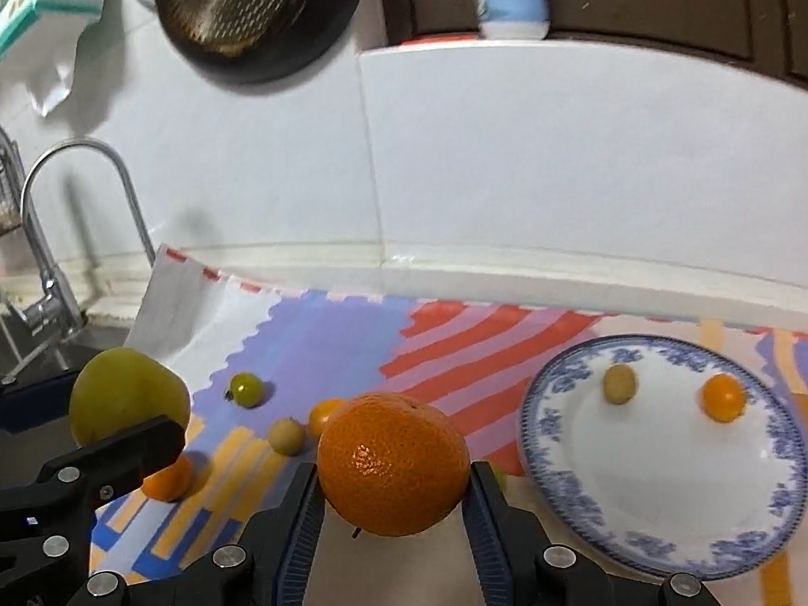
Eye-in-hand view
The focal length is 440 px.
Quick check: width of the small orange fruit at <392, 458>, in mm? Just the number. 39
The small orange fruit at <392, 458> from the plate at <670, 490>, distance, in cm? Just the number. 21.5
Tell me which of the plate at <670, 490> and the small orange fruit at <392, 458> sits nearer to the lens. small orange fruit
